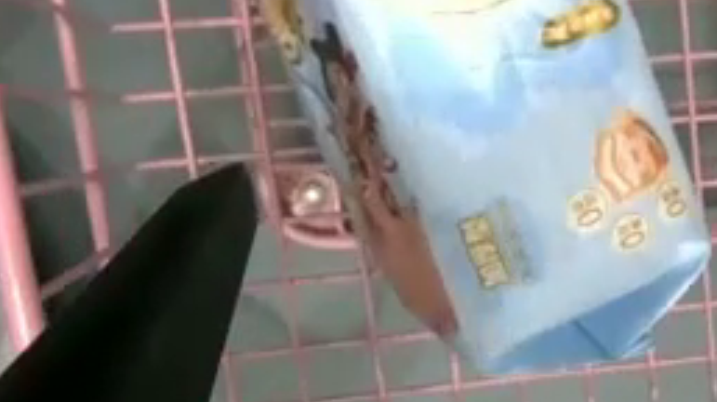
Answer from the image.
Using depth, how far is pixel (433, 135) from pixel (620, 314)?
(A) 0.033 meters (B) 0.008 meters (C) 0.016 meters (D) 0.065 meters
Answer: (D) 0.065 meters
Pixel (369, 57) is how far from the camera?
(A) 0.021 meters (B) 0.100 meters (C) 0.046 meters (D) 0.216 meters
Answer: (D) 0.216 meters
Depth reading at pixel (433, 135)?
(A) 0.403 meters (B) 0.116 meters (C) 0.216 meters
Answer: (C) 0.216 meters
Find the depth of pixel (484, 341).
(A) 0.126 meters (B) 0.373 meters (C) 0.073 meters (D) 0.217 meters
Answer: (D) 0.217 meters
How far is pixel (631, 65) from where the picture was taken?
(A) 0.108 meters (B) 0.220 meters
Answer: (B) 0.220 meters
Let me know the depth of pixel (620, 314).
(A) 0.223 meters (B) 0.116 meters
Answer: (A) 0.223 meters
Pixel (341, 85) and pixel (369, 57): distance?
(A) 0.020 meters (B) 0.056 meters (C) 0.034 meters
Answer: (A) 0.020 meters
